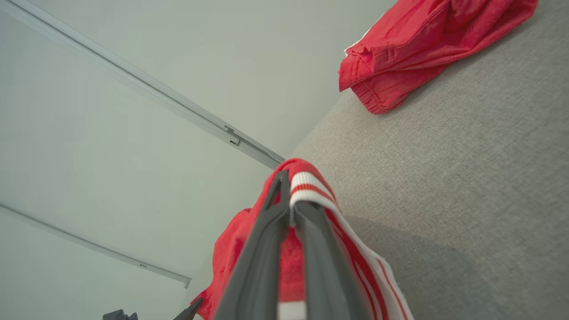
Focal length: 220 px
### Need depth of pixel (90, 146) from the camera.
Pixel (90, 146) lies at roughly 75.6cm from the camera.

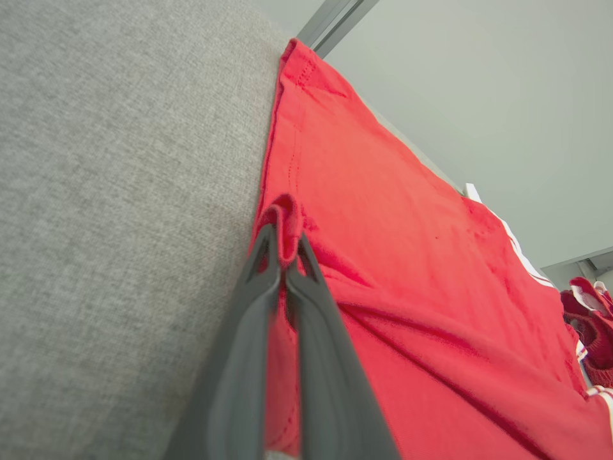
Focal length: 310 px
### Need depth of pixel (27, 409) from the camera.
Pixel (27, 409) lies at roughly 5.5cm from the camera.

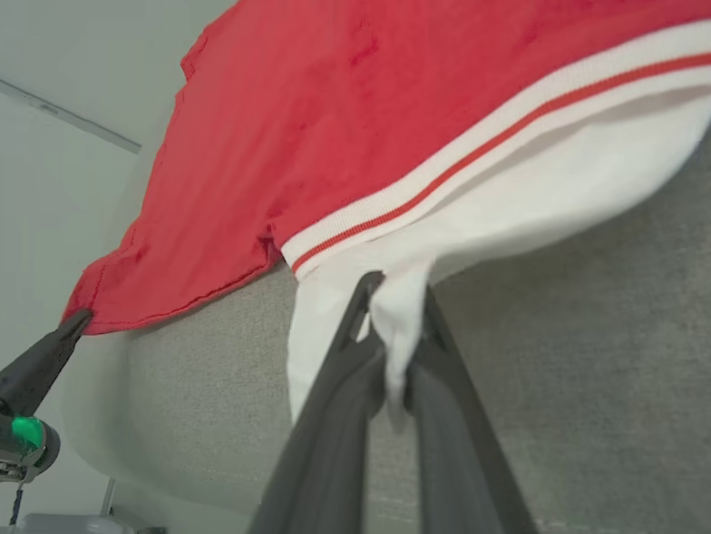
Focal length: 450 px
### Need depth of pixel (121, 121) from the camera.
Pixel (121, 121) lies at roughly 115.8cm from the camera.

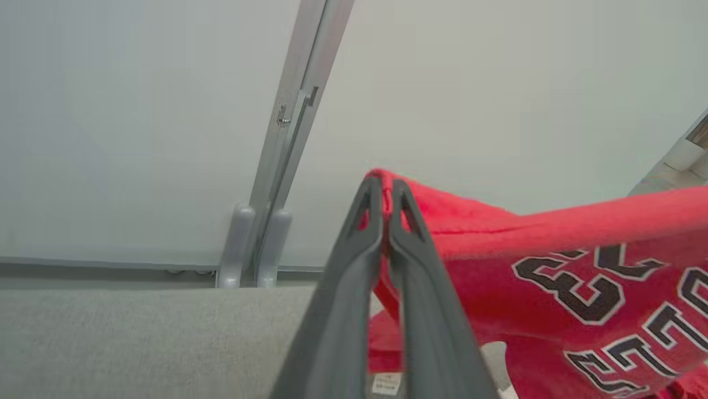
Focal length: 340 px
### Need depth of pixel (212, 135) from the camera.
Pixel (212, 135) lies at roughly 45.7cm from the camera.

